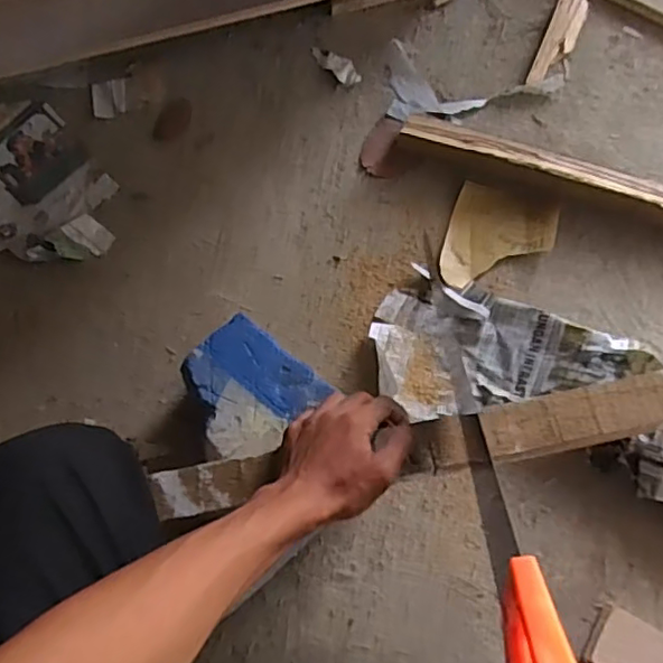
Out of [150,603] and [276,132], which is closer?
[150,603]

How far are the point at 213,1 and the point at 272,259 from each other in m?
0.395

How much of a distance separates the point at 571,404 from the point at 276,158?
0.446m

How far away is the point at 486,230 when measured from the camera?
2.461ft

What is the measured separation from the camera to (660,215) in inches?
29.41

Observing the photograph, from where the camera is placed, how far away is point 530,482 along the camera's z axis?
0.669 meters

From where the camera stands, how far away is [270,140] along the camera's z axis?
787 mm

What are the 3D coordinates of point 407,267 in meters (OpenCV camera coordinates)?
(0.085, -0.073, 0.736)

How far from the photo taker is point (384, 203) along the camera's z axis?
0.761 meters

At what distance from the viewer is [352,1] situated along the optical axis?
32.54 inches

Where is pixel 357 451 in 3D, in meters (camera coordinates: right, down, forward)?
(0.020, 0.092, 0.497)

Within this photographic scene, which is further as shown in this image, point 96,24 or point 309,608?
point 96,24

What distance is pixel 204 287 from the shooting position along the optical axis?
0.724 m

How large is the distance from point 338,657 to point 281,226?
456mm

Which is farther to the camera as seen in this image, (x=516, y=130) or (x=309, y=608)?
(x=516, y=130)

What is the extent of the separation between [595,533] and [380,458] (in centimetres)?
29.3

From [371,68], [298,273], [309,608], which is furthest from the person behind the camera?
[371,68]

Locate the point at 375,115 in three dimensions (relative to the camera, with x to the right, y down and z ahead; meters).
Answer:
(0.054, -0.266, 0.796)

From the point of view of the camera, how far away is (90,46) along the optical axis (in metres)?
0.805

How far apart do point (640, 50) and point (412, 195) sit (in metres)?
0.354

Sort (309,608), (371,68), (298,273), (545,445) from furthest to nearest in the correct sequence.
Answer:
(371,68) > (298,273) > (309,608) > (545,445)

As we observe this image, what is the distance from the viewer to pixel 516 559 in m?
0.397

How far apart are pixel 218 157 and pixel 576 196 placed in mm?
417
